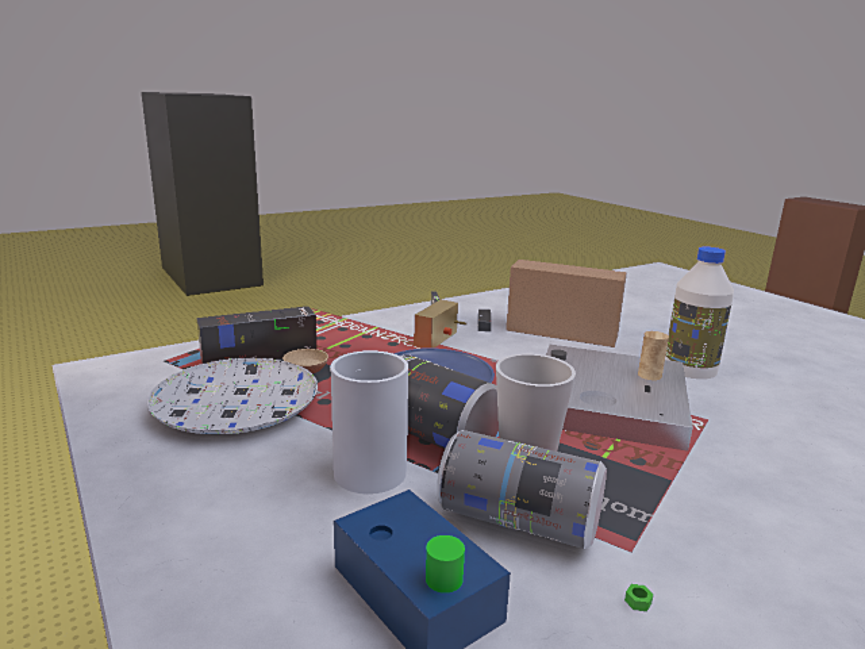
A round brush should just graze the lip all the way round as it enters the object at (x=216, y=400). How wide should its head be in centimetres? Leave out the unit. 17.2
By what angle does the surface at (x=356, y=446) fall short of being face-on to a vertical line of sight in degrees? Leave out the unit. 90
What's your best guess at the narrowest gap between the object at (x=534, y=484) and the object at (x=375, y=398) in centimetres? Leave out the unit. 4.8
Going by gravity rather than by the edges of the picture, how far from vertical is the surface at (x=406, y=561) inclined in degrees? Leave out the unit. 90
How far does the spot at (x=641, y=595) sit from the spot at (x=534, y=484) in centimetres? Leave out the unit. 10.3
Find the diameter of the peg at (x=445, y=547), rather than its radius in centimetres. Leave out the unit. 2.3
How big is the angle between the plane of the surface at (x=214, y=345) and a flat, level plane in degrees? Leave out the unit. 90
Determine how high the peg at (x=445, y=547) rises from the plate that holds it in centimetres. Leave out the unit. 2.4
